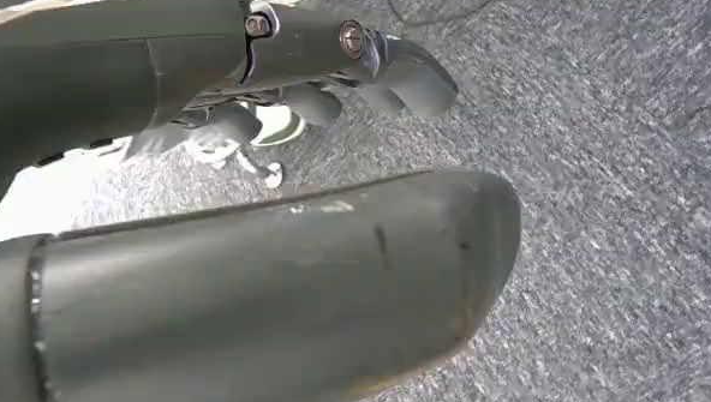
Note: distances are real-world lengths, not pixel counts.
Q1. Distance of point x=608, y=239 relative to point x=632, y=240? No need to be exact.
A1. About 2 centimetres

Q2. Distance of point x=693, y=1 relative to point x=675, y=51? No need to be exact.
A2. About 5 centimetres

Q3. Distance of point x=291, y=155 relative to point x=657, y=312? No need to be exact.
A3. About 62 centimetres

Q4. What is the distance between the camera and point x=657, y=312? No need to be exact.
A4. About 54 centimetres

